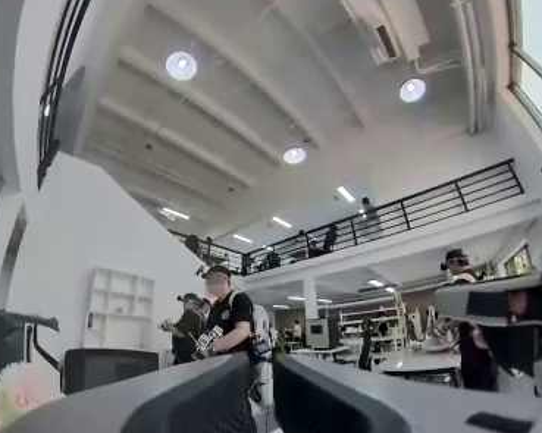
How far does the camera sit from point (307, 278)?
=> 6.06 m.
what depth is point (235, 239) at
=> 11.21 m.
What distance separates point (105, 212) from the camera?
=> 3.30 m.
